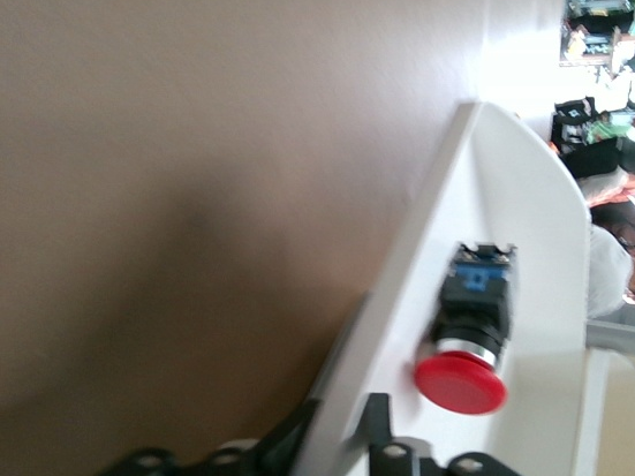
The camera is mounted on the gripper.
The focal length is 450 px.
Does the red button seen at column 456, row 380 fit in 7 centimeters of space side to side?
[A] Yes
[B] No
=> [A]
